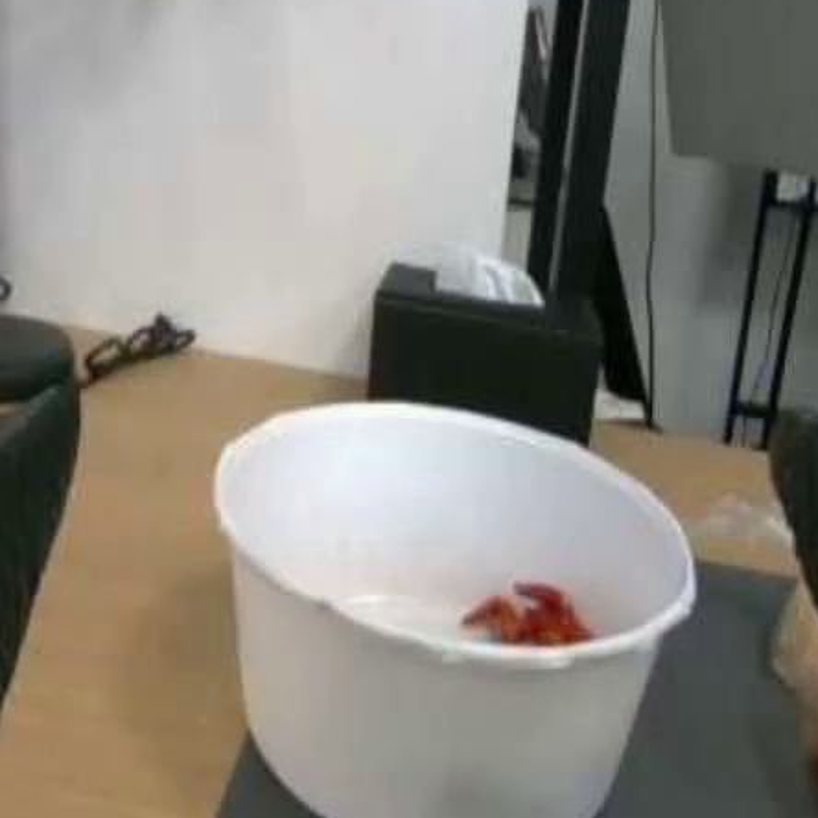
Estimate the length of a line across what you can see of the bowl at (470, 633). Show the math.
True size ≈ 19.0 cm
Endpoints: (236, 633), (666, 633)
Size in the image = 666 - 236 = 430 px
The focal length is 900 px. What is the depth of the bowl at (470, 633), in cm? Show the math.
Distance = focal length · true size / size in the image = 900 · 19.0 / 430 = 39.8 cm
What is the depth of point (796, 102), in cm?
173.8
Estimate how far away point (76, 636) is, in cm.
51.2
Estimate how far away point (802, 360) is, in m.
2.743
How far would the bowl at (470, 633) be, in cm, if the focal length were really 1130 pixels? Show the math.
Distance = focal length · true size / size in the image = 1130 · 19.0 / 430 = 49.9 cm
